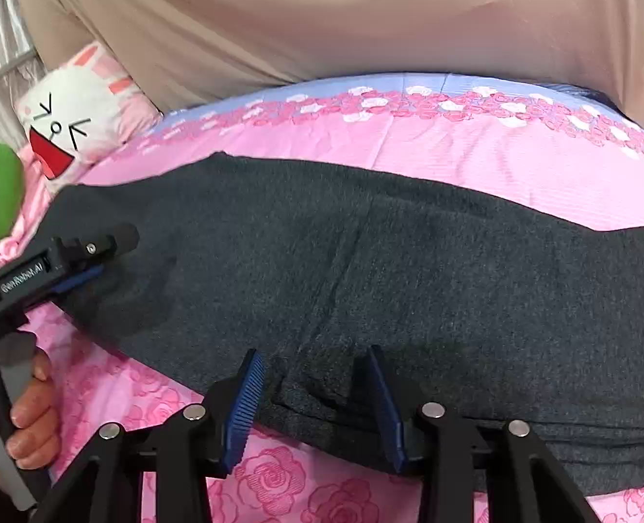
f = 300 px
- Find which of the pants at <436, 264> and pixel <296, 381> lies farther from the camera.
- Probably the pants at <436, 264>.
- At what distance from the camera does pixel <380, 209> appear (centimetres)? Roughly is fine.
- 18 cm.
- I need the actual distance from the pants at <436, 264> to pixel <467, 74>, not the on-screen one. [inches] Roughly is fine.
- They're about 18 in apart.
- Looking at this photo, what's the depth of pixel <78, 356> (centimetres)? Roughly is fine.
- I'd say 15 cm.
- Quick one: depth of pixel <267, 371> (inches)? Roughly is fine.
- Its depth is about 5 in.
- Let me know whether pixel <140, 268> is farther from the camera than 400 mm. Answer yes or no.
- No.
